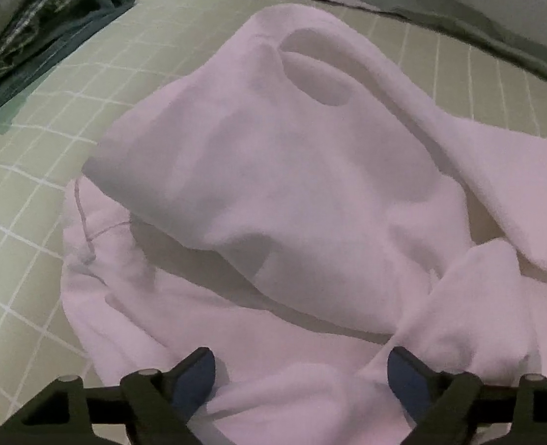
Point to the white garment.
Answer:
(302,186)

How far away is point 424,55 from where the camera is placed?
1.081ft

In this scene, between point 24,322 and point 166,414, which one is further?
point 24,322

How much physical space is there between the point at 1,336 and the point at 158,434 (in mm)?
182

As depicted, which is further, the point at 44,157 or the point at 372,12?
the point at 372,12

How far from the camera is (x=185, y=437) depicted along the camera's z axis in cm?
6.5

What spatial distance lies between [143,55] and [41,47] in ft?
0.42

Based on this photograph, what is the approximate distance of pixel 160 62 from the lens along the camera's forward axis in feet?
1.02

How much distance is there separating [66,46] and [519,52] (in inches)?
20.25

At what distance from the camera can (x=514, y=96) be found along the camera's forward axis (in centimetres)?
30.5

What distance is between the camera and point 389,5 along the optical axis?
36.9 cm

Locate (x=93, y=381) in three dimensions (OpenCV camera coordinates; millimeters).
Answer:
(-96, 80, 163)

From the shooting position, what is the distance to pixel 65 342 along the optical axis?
0.570 feet

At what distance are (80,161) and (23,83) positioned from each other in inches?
6.90

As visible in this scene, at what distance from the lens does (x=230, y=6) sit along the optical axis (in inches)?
14.84

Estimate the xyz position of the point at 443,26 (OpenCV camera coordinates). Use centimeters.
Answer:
(19.3, -23.9, 35.9)

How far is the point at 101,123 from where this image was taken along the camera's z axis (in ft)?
0.87
